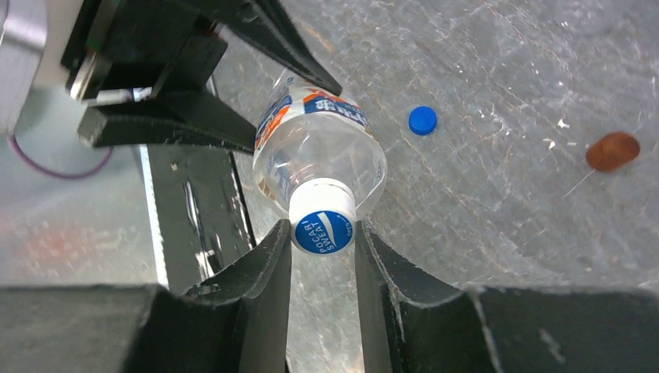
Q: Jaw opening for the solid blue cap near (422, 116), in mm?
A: 29 millimetres
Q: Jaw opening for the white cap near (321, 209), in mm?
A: 28 millimetres
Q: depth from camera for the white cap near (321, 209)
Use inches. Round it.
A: 5 inches
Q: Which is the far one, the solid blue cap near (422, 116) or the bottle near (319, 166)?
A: The solid blue cap
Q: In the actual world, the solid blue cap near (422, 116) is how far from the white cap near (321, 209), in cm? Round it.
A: 27 centimetres
